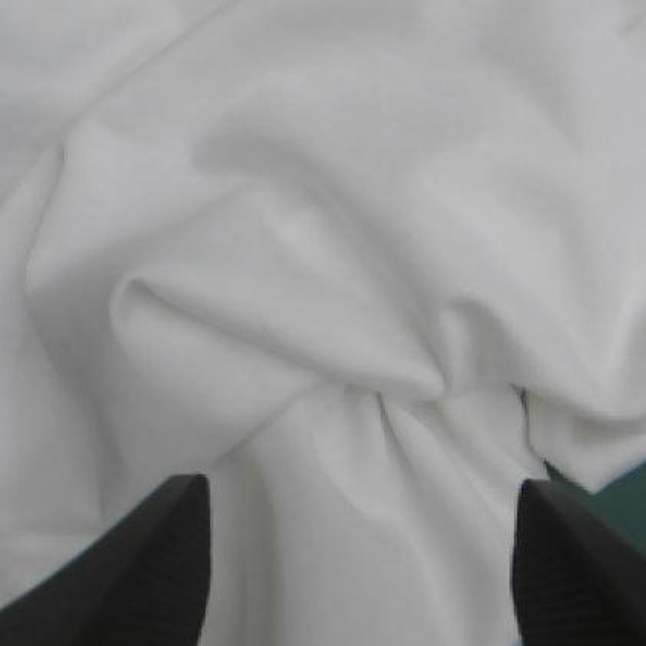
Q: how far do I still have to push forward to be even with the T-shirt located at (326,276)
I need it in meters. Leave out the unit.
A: 0.108
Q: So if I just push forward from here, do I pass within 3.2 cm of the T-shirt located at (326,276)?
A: yes
